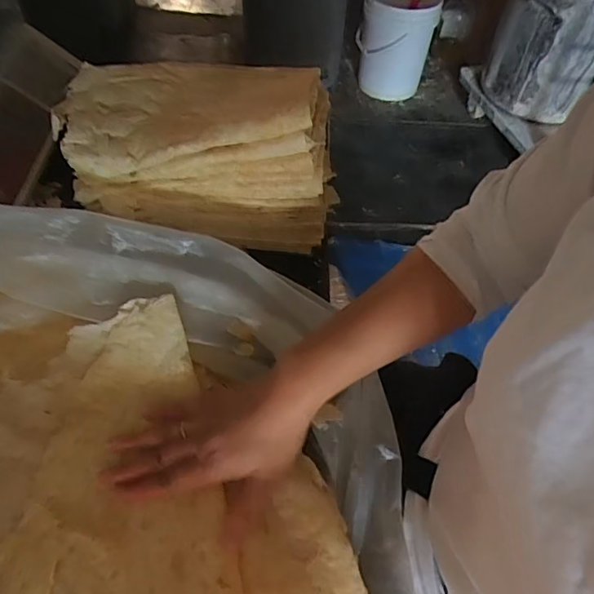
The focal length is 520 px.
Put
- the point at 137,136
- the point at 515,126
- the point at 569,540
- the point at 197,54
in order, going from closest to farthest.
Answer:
the point at 569,540 → the point at 137,136 → the point at 515,126 → the point at 197,54

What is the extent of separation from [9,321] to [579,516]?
0.459m

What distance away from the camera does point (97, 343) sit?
1.582 ft

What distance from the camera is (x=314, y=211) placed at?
22.29 inches

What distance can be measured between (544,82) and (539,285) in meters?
1.798

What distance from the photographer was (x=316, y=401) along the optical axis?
407mm

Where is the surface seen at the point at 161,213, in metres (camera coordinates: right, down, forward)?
(-0.150, -0.092, 0.579)

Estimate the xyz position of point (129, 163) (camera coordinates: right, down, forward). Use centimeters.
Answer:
(-16.9, -13.5, 52.9)

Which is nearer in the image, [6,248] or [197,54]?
[6,248]

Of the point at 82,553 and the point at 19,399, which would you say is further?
the point at 19,399

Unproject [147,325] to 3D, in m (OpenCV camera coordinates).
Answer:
(-0.137, 0.026, 0.479)

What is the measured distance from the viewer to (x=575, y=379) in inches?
9.10

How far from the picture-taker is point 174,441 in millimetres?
439

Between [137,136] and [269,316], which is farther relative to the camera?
[137,136]

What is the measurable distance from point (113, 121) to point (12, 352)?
10.16 inches

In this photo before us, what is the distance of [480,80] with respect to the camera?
192.7cm

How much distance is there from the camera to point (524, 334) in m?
0.264

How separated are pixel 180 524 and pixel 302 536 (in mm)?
96

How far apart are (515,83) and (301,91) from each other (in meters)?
1.566

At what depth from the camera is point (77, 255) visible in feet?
1.611

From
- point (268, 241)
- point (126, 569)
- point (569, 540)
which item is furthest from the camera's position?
point (268, 241)

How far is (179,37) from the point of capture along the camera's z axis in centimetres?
219.2

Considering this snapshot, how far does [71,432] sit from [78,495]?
56 millimetres
